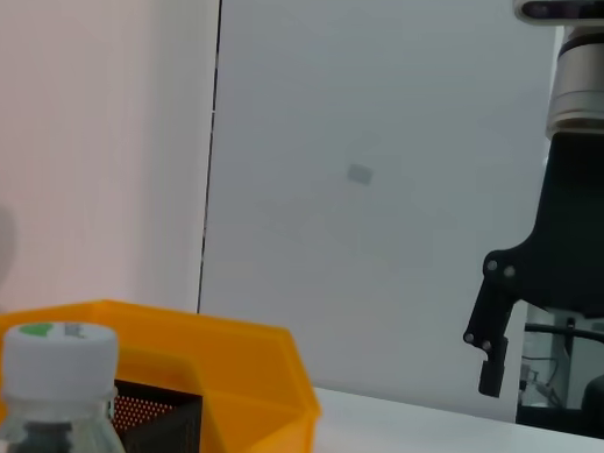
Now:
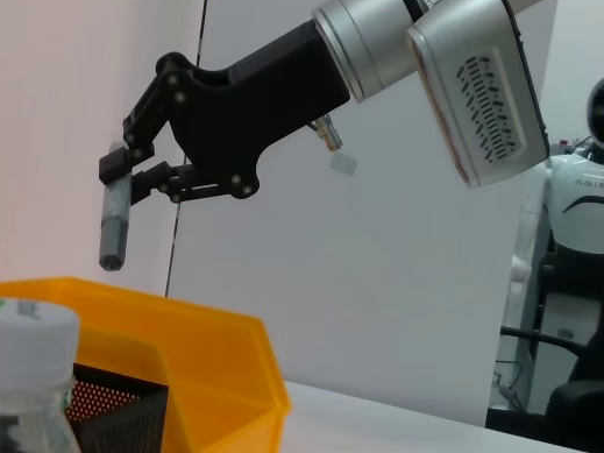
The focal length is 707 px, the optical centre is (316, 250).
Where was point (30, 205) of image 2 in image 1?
[65, 233]
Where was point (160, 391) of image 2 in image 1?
[194, 402]
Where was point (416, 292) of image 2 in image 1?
[439, 294]
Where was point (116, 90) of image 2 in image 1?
[140, 118]
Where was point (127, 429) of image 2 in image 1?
[166, 437]
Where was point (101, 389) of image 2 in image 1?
[141, 402]
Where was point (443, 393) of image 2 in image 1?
[473, 391]
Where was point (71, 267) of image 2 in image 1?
[106, 289]
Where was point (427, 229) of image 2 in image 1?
[447, 232]
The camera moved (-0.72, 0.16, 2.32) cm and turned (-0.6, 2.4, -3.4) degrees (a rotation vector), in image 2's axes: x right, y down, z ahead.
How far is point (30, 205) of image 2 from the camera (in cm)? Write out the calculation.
Same point in image 1: (65, 233)
Lens distortion: small
Without the rotation = (65, 233) rotated by (0.6, -2.4, 3.4) degrees = (33, 209)
Parallax in y = 209 - 205 = 4 px, too small to triangulate
Estimated depth ≈ 63.3 cm
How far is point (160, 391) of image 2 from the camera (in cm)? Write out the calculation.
Same point in image 1: (194, 402)
Lens distortion: small
Without the rotation = (194, 402) rotated by (0.6, -2.4, 3.4) degrees = (155, 387)
Parallax in x = 155 - 160 = -5 px, too small to triangulate
Estimated depth ≈ 35.4 cm
